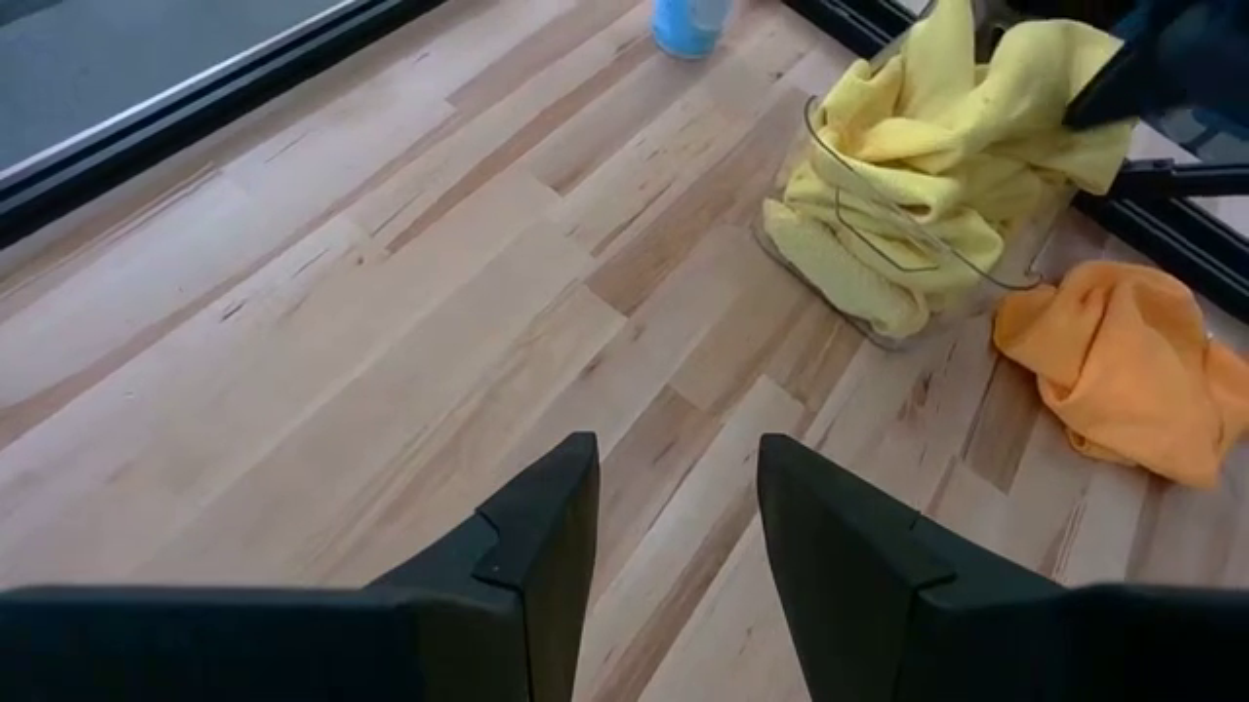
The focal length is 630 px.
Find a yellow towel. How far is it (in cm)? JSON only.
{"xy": [951, 139], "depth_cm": 36.1}
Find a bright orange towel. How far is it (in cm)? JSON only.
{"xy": [1142, 383], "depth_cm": 43.9}
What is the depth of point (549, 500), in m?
0.08
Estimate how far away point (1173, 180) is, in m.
0.51
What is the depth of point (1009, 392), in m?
0.45
